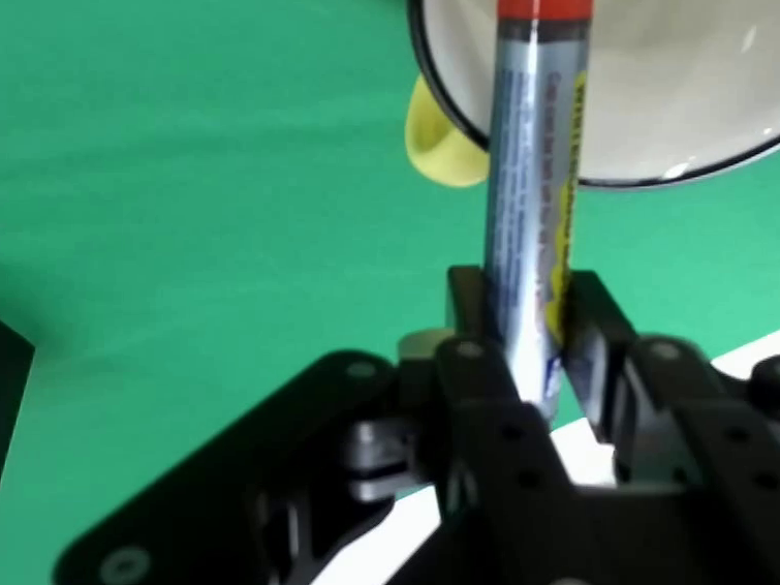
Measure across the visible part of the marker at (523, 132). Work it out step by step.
Physical size ~ 1.7 cm
Opposite edges: (489, 130), (579, 137)
Size in pixels = sqrt((579 - 489)**2 + (137 - 130)**2) = 90 px
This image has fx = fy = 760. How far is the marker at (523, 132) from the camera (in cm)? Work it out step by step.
Distance = focal length * physical size / size in pixels = 760 * 1.7 / 90 = 14.4 cm
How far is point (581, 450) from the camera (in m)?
0.58
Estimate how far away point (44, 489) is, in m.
0.49
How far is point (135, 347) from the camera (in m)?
0.38
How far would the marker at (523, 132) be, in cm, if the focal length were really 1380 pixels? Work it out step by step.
Distance = focal length * physical size / size in pixels = 1380 * 1.7 / 90 = 26.1 cm
